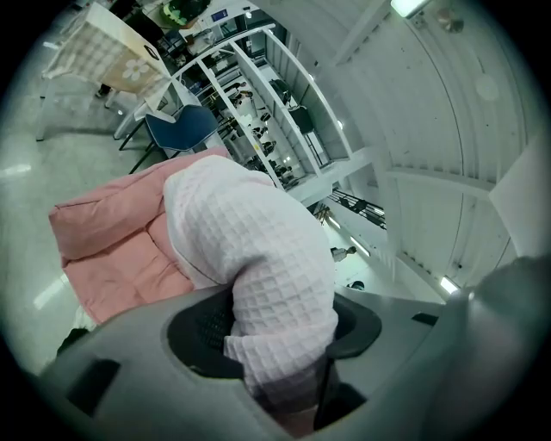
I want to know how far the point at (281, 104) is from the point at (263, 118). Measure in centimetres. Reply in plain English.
The point at (263, 118) lies at a distance from the point at (281, 104) of about 64.9 cm.
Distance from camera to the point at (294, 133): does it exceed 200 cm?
No
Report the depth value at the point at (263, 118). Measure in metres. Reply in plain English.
The distance between the lens and the point at (263, 118) is 1.534 m.
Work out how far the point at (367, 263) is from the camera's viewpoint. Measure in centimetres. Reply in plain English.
The z-distance from the camera to the point at (367, 263) is 374.8 cm.
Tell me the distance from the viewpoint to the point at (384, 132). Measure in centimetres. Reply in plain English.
From the viewpoint of this photo, the point at (384, 132) is 140.1 cm away.
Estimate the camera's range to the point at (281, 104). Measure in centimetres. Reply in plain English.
In camera coordinates, the point at (281, 104) has a depth of 100.3 cm.
